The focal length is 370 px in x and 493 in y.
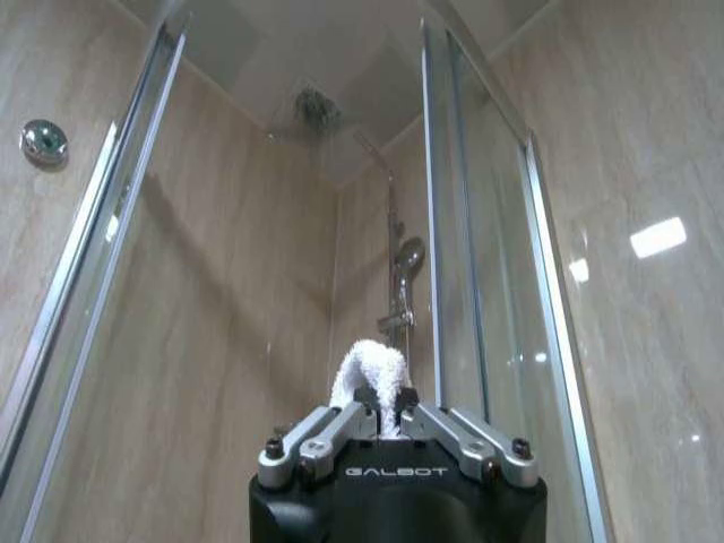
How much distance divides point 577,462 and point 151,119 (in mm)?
1009

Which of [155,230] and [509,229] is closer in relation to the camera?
[509,229]

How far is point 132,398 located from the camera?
97.4 cm

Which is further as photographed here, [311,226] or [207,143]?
[311,226]

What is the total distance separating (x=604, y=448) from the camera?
74.9 cm

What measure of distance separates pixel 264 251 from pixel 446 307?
97.0 centimetres

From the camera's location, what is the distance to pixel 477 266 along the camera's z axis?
0.703m

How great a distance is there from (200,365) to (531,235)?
99.4 cm

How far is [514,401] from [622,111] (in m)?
0.649

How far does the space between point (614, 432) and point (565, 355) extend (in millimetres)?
144

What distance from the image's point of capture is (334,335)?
1506mm

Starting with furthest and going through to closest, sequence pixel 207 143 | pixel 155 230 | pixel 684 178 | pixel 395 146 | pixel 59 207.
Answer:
pixel 395 146 → pixel 207 143 → pixel 155 230 → pixel 59 207 → pixel 684 178

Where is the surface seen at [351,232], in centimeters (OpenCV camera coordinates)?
(-5.6, -15.1, 161.9)

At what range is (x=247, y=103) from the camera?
1456 millimetres

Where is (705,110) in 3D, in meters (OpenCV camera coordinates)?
(0.741, -0.273, 0.793)

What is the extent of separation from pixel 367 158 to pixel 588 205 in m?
0.940

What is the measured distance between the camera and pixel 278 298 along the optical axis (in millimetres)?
1392

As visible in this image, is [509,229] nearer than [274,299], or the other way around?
[509,229]

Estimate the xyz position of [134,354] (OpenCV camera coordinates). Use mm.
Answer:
(-629, 157, 1003)

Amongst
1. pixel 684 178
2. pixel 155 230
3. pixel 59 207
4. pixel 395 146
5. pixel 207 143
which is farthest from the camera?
pixel 395 146

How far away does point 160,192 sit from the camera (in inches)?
45.77

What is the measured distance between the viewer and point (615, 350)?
2.575 feet

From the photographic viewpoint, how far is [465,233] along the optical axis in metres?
0.691
